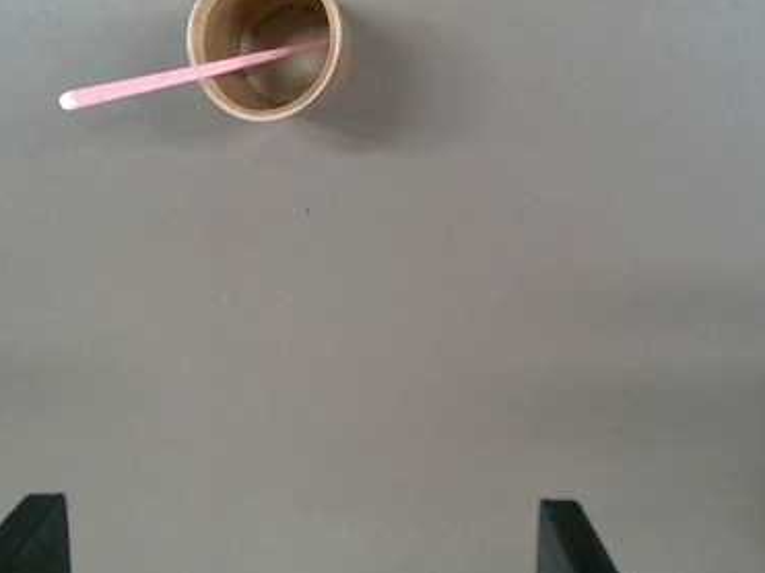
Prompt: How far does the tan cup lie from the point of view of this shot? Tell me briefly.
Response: Its depth is about 48 cm.

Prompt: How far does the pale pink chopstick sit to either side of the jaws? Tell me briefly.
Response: Looks like 11 cm left.

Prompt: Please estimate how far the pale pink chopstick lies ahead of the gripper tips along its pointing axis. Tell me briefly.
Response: 19 cm more.

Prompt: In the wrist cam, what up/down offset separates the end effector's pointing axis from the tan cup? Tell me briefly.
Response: Estimate: 16 cm up.

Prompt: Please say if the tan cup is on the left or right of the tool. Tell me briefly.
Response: I'd say left.

